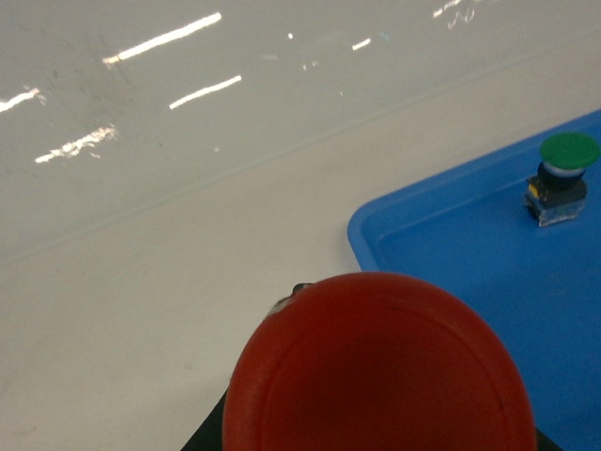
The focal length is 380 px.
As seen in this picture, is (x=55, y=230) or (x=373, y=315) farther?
(x=55, y=230)

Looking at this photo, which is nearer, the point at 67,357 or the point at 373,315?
the point at 373,315

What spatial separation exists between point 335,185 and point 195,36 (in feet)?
0.760

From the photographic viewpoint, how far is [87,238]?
1.644ft

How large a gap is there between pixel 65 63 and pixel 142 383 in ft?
1.171

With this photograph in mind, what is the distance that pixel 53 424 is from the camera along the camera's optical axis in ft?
1.147

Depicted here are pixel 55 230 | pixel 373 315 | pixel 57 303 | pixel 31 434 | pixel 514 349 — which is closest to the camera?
pixel 373 315

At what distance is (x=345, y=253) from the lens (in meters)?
0.368

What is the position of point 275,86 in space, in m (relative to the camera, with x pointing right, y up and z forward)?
(-0.041, 0.185, 0.462)

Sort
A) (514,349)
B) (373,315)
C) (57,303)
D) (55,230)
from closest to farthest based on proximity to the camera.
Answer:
1. (373,315)
2. (514,349)
3. (57,303)
4. (55,230)

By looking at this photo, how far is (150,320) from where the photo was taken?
38.9 cm

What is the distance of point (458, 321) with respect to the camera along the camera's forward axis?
0.071 metres

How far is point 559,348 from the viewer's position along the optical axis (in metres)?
0.269

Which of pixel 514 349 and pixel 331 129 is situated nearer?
pixel 514 349

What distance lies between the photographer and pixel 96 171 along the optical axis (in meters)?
0.481

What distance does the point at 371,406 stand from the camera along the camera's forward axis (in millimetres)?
66

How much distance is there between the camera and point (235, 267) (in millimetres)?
399

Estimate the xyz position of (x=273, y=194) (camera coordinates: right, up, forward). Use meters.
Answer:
(-0.042, 0.052, 0.453)

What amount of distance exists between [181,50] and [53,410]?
1.302ft

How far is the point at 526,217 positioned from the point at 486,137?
0.395 ft

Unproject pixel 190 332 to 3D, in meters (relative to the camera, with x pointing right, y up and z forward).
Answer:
(-0.115, -0.092, 0.368)

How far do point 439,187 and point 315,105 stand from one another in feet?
0.687

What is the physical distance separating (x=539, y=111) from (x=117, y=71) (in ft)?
1.562
